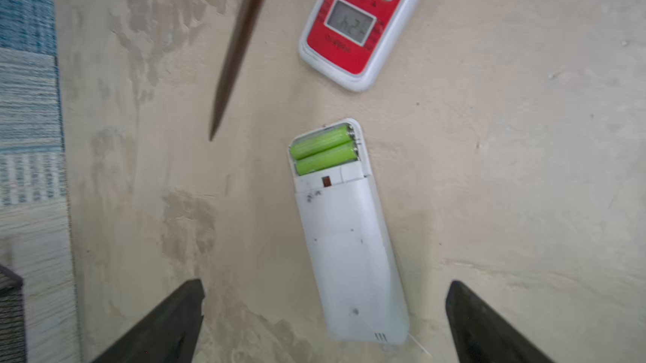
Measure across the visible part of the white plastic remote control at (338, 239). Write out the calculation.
Real size: about 5.5 cm
Edges: (307, 247), (387, 228)
Apparent size = sqrt((387 - 307)^2 + (247 - 228)^2) = 82 px
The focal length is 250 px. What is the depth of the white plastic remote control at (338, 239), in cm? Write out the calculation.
Distance from the camera = focal length * real size / apparent size = 250 * 5.5 / 82 = 16.8 cm
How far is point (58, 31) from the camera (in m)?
0.34
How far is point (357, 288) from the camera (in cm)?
15.7
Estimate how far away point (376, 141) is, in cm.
15.9
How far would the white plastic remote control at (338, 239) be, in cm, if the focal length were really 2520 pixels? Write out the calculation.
Distance from the camera = focal length * real size / apparent size = 2520 * 5.5 / 82 = 169.0 cm
